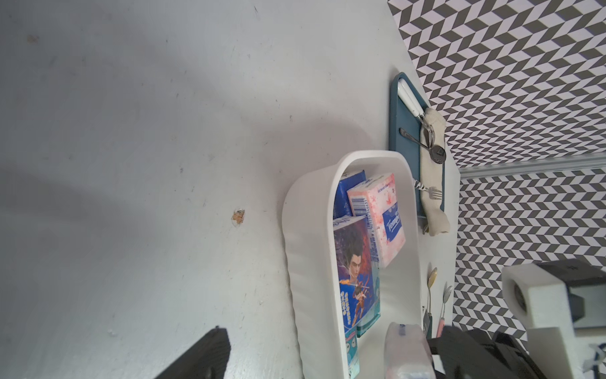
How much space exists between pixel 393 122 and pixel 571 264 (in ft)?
0.84

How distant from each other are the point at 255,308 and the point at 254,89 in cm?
15.8

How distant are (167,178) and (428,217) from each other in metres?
0.45

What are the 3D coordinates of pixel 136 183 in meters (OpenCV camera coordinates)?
(-0.087, -0.002, 0.124)

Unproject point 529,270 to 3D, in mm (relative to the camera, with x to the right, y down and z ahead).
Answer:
(163, 54, 148)

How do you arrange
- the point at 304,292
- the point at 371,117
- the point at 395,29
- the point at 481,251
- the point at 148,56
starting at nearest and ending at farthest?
the point at 148,56
the point at 304,292
the point at 371,117
the point at 395,29
the point at 481,251

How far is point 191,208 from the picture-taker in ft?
0.47

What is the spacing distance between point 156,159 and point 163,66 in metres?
0.05

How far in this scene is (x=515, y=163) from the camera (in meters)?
0.70

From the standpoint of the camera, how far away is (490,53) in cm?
41.7

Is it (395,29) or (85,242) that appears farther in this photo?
(395,29)

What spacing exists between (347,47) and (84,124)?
0.872 feet

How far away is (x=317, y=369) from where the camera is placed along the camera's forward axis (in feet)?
0.54

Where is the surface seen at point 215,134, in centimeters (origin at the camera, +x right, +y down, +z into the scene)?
(-5.8, -3.4, 15.5)

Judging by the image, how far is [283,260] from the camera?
19.1 centimetres

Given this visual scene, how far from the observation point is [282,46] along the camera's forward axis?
20.1cm

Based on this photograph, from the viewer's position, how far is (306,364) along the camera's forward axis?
7.10 inches

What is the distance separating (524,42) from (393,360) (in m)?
0.54

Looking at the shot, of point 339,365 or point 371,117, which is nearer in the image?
point 339,365

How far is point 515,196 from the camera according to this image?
69.1 centimetres

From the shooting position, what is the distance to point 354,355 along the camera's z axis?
201 millimetres

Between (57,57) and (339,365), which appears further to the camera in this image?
(339,365)

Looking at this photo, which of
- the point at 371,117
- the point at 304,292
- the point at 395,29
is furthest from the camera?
the point at 395,29
